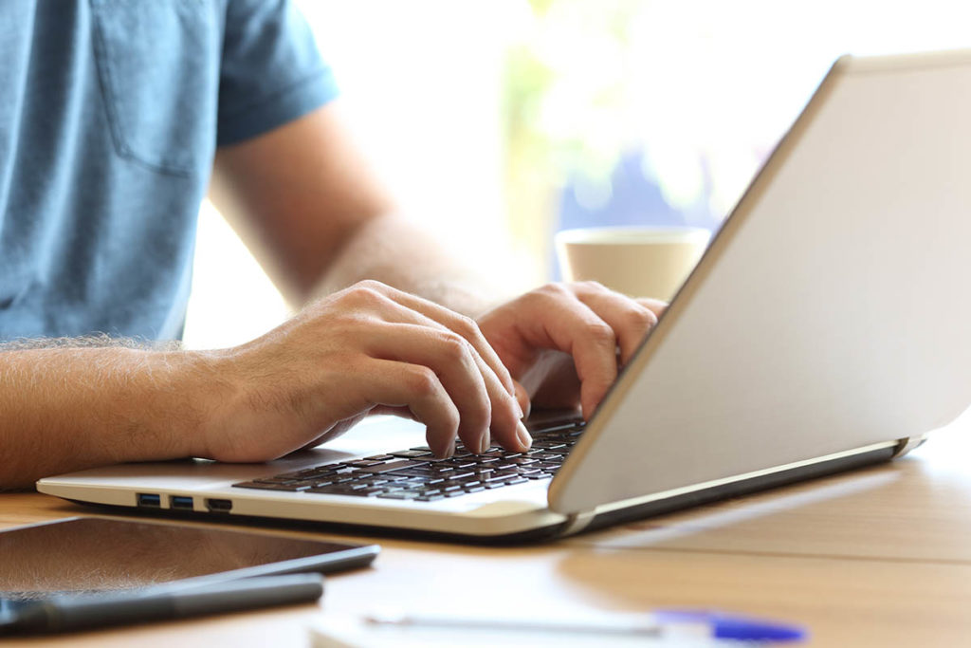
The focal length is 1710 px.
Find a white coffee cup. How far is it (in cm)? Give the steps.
Position in the image: (632, 256)
Edges: (558, 254), (699, 256)
Span in the image = √((699 − 558)² + (256 − 254)²) = 141 px
True span ≈ 9.3 cm
Depth = focal length × true span ÷ span in the image = 1710 × 9.3 ÷ 141 = 112.8 cm
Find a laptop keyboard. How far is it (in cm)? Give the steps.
Position in the image: (431, 470)
Edges: (233, 484), (568, 452)
Span in the image = √((568 − 233)² + (484 − 452)²) = 337 px
True span ≈ 15.4 cm
Depth = focal length × true span ÷ span in the image = 1710 × 15.4 ÷ 337 = 78.1 cm
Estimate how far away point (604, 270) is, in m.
1.120
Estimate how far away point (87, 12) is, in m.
1.271
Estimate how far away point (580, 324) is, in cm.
95.9
